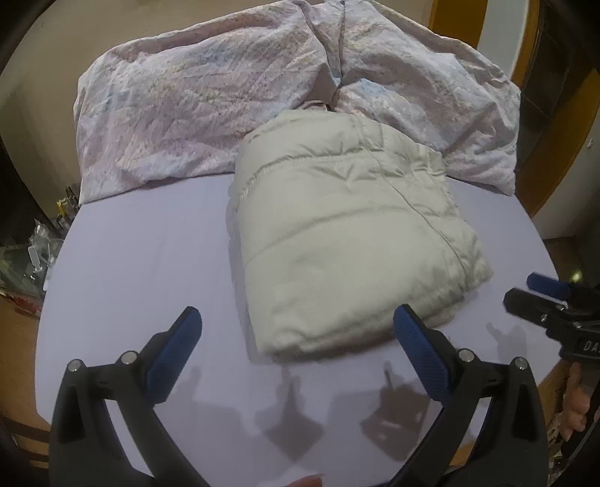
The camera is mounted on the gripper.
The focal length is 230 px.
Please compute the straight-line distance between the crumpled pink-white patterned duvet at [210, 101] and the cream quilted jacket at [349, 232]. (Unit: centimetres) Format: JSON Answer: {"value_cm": 32.6}
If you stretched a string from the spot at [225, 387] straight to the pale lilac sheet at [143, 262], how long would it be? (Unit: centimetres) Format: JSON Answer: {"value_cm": 21.0}
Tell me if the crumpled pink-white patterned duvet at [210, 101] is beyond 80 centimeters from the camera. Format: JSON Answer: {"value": false}
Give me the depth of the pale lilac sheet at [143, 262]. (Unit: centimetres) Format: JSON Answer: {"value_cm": 28.0}
